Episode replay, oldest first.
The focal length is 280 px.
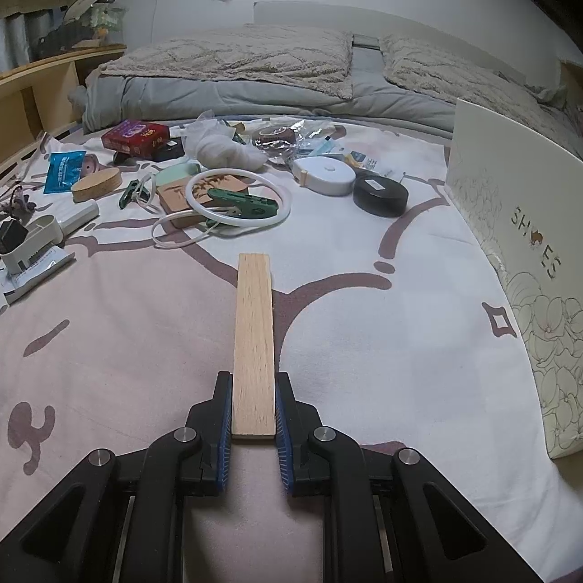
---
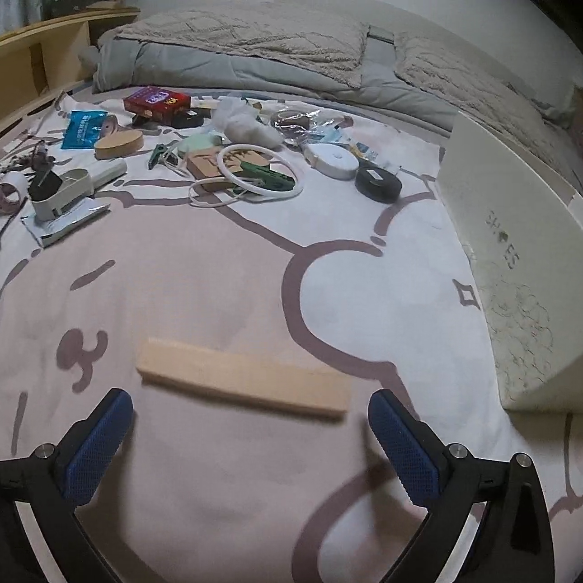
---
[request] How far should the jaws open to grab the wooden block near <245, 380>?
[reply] 0.9 inches.
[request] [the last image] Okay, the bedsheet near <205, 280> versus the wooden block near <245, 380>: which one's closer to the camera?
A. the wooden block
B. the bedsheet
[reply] A. the wooden block
